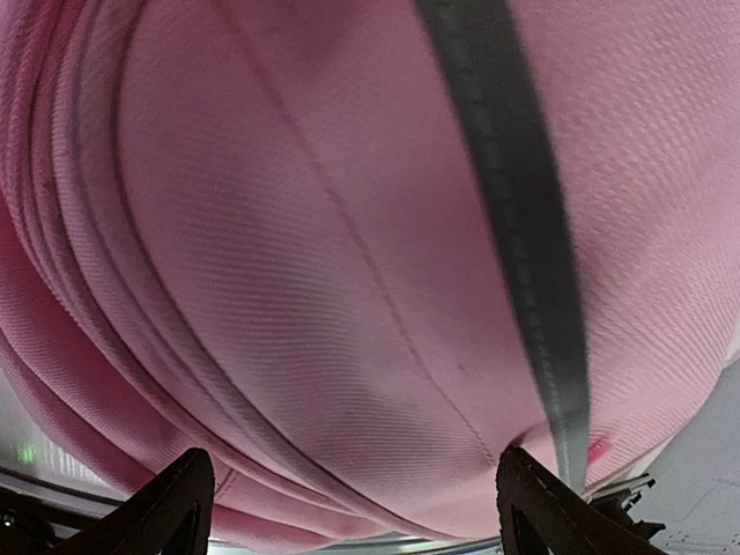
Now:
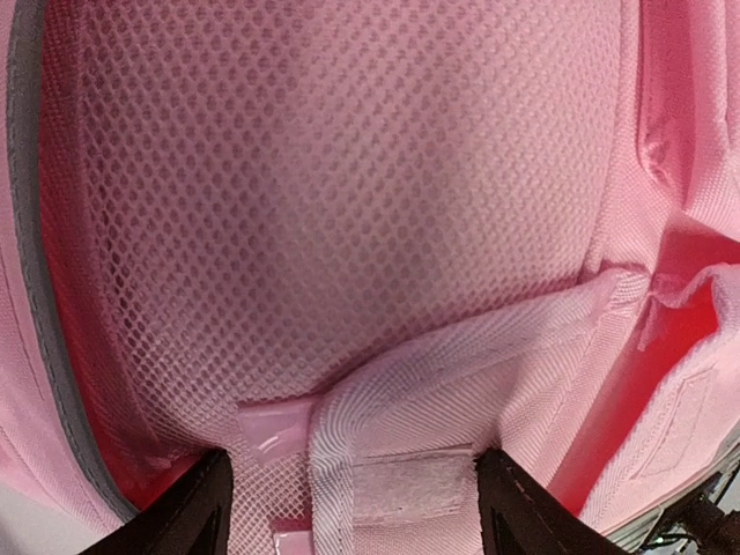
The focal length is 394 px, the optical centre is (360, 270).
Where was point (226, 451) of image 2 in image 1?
moved
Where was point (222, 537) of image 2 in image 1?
on the gripper
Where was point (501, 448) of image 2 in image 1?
on the gripper
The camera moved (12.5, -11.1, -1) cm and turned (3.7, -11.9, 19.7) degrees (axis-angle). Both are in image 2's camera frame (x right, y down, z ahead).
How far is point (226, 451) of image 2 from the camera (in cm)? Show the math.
In image 1: it moved, so can't triangulate
Estimated depth ≈ 7.8 cm
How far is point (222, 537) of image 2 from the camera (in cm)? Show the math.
In image 1: it moves with the camera, so can't triangulate
Estimated depth ≈ 8.1 cm
